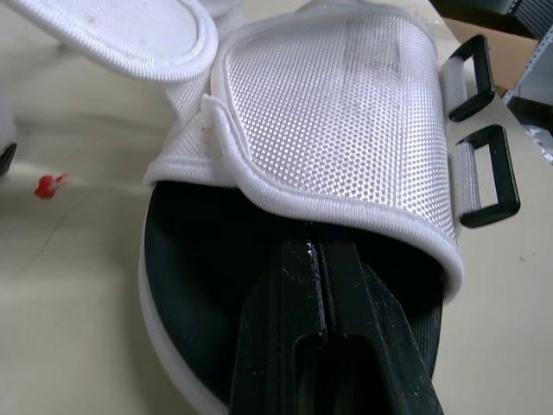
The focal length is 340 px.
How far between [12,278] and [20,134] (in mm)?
73

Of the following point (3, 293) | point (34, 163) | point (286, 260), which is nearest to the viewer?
point (286, 260)

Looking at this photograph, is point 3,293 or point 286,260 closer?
point 286,260

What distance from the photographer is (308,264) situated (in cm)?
7.2

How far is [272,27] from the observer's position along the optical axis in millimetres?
135

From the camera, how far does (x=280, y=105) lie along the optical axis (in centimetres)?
10.3

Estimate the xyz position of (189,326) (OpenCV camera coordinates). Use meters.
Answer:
(-0.024, 0.032, 0.092)

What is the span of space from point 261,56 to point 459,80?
0.076 meters

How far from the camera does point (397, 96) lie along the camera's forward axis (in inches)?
4.23

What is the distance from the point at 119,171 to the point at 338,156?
0.096 meters

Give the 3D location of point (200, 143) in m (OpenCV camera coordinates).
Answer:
(-0.024, -0.019, 0.103)

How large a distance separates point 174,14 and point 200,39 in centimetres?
1.3

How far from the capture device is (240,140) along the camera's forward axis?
0.093 meters

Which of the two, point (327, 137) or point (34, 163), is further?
point (34, 163)

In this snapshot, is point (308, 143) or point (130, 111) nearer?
point (308, 143)

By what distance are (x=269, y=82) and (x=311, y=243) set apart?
61mm

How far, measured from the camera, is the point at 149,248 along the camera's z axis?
0.104 m

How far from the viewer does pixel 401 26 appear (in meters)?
0.127

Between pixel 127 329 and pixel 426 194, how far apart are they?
0.297 feet

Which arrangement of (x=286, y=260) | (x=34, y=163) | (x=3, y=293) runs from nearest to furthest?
1. (x=286, y=260)
2. (x=3, y=293)
3. (x=34, y=163)

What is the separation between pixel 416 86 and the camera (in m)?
0.112

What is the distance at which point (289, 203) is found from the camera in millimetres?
79

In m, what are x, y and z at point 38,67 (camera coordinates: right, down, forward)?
(-0.128, -0.074, 0.179)
